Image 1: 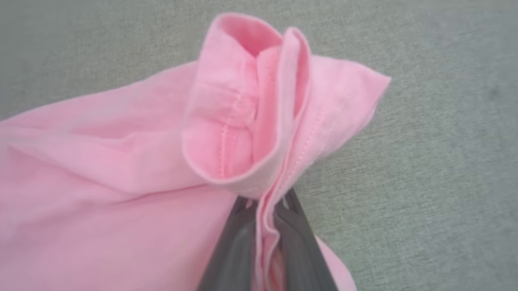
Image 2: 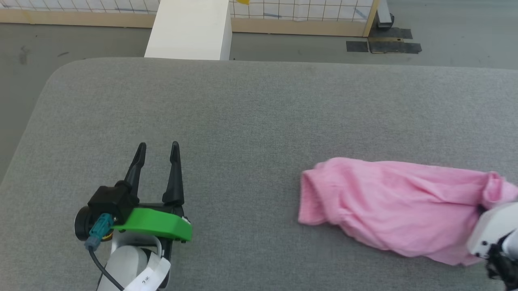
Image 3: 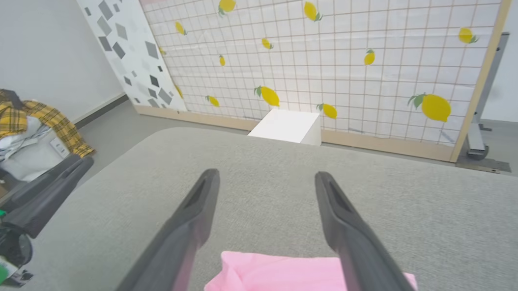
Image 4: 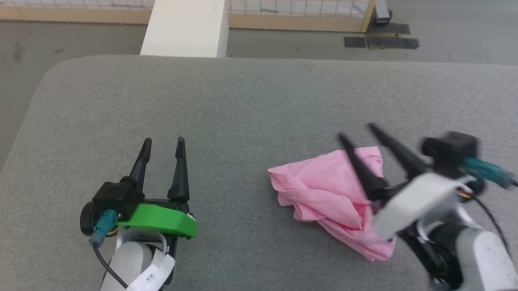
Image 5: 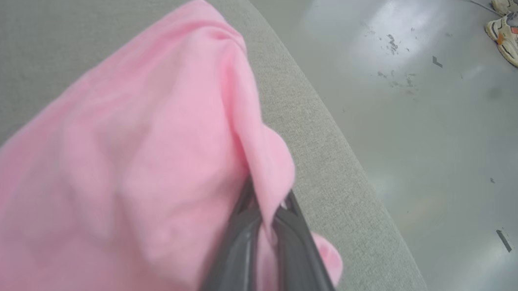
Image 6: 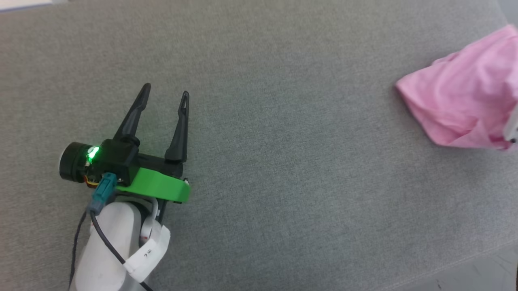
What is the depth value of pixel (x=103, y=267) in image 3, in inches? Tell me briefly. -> 12.9 in or so.
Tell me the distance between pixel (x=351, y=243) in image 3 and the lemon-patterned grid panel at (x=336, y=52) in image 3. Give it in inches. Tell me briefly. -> About 32.0 in apart.
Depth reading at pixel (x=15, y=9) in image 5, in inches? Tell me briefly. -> Around 7.8 in.
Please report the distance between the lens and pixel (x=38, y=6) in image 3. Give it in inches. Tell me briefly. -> 54.9 in or so.
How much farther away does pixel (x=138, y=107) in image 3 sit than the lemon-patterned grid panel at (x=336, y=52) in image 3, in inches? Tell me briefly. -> Approximately 35.2 in.
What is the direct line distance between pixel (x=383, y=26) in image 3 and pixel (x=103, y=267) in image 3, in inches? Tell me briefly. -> I'd say 32.7 in.
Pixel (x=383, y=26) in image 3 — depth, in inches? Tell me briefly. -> I'd say 26.6 in.
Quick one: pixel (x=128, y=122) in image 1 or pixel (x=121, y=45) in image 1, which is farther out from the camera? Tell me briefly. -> I think pixel (x=121, y=45) in image 1.
